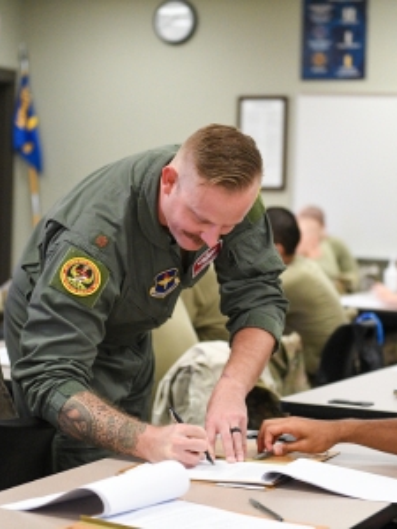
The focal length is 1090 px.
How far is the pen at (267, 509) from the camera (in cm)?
185.6
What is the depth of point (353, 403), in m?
3.020
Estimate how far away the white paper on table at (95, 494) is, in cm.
181.3
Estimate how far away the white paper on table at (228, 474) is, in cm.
208.4
